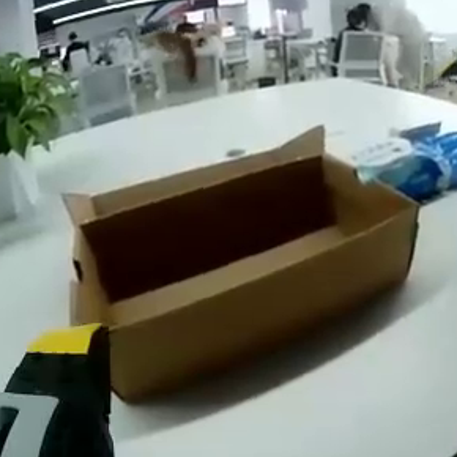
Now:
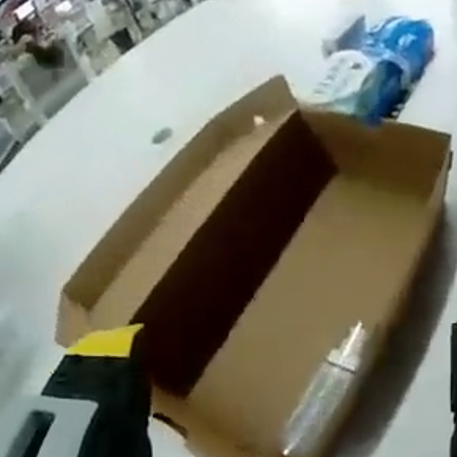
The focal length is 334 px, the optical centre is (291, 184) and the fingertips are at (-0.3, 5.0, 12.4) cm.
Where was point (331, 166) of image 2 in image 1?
[332, 216]
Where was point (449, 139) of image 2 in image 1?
[416, 206]
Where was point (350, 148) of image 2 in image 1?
[355, 210]
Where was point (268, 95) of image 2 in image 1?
[310, 140]
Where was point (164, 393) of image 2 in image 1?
[101, 289]
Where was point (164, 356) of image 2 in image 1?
[115, 267]
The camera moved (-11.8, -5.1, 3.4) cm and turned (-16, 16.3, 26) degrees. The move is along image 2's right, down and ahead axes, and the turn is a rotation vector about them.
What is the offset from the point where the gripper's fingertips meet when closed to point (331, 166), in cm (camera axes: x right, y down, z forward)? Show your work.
Match in image 1: (332, 216)
Lens distortion: small
Corrected for the turn = (332, 216) rotated by (16, -16.3, -26) degrees = (228, 125)
Parallax in x = 228 - 331 = -103 px
Pixels from centre = 228 - 291 = -63 px
Depth = (focal length * move right - pixels from centre * move ahead) / parallax = (334 * (-11.8) - (-63) * 3.4) / (-103) = (-3941.2 - (-214.2)) / (-103) = -3727 / (-103) = 36.2 cm
Right of the camera = (x - centre x) * depth / focal length = (331 - 291) * 36.2 / 334 = 4.3 cm
Down from the camera = (y - centre y) * depth / focal length = (166 - 184) * 36.2 / 334 = -2.0 cm
Offset = (right, down, depth) - fingertips = (4.3, -2.0, 36.2) - (-0.3, 5.0, 12.4) = (4.6, -7.0, 23.8) cm
Between the fingers? no
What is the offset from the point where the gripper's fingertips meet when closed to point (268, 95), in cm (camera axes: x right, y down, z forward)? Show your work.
Match in image 1: (310, 140)
Lens distortion: small
Corrected for the turn = (310, 140) rotated by (16, -16.3, -26) degrees = (167, 57)
Parallax in x = 167 - 268 = -101 px
Pixels from centre = 167 - 291 = -124 px
Depth = (focal length * move right - pixels from centre * move ahead) / parallax = (334 * (-11.8) - (-124) * 3.4) / (-101) = (-3941.2 - (-421.6)) / (-101) = -3519.6 / (-101) = 34.8 cm
Right of the camera: about -2.4 cm
Down from the camera: about -9.5 cm
Offset = (right, down, depth) - fingertips = (-2.4, -9.5, 34.8) - (-0.3, 5.0, 12.4) = (-2.1, -14.5, 22.4) cm
Between the fingers? no
